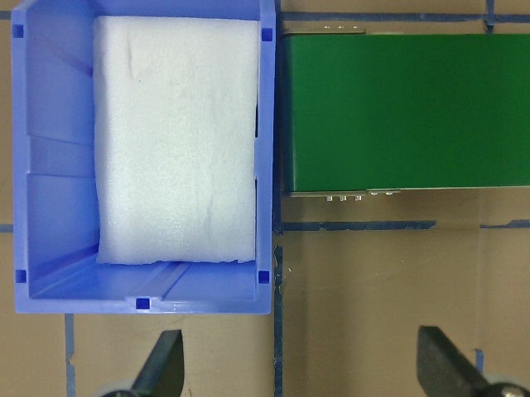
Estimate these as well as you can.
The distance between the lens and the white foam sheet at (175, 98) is 15.8 inches.
